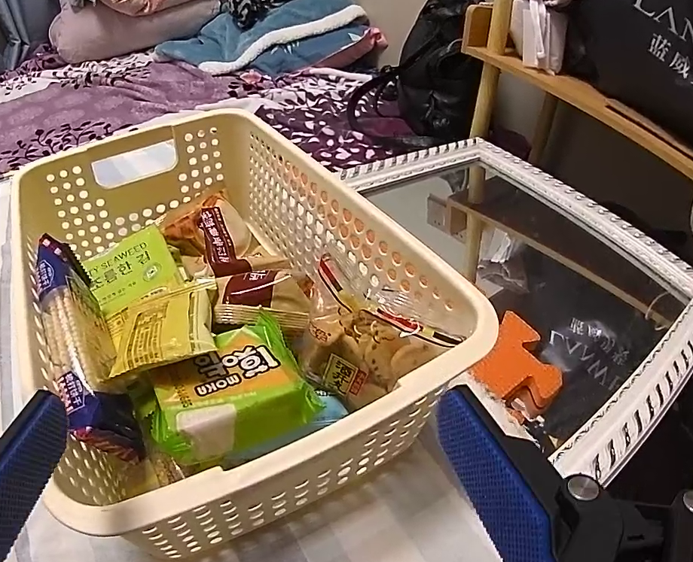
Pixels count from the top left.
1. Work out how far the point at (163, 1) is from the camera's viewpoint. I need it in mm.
Approximately 1102 mm
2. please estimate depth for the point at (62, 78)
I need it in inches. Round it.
Approximately 41 in
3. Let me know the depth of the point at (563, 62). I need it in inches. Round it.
Approximately 22 in
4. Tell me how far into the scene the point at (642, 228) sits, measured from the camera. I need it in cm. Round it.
Approximately 70 cm
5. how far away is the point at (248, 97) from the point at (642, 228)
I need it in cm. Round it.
Approximately 80 cm
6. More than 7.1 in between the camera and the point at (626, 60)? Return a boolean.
True
